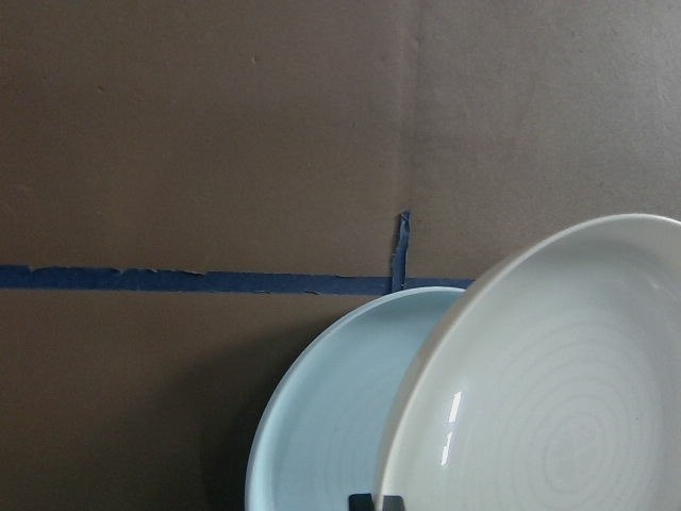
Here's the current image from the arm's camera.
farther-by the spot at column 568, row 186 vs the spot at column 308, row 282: 0.053 metres
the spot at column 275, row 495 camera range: 0.235 metres
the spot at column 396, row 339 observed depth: 0.253 metres
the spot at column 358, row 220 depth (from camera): 0.255 metres
